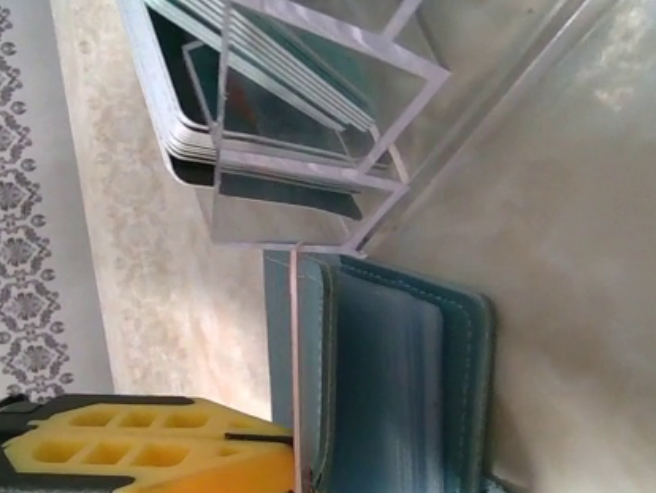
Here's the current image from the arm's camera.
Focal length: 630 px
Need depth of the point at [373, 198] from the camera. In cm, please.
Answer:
14.7cm
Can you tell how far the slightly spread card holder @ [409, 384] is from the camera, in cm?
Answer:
13.7cm
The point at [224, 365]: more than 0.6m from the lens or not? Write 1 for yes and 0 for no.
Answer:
0
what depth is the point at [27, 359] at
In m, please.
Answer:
0.647m
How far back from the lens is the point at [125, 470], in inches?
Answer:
4.7in
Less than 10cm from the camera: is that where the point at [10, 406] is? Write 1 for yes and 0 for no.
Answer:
0
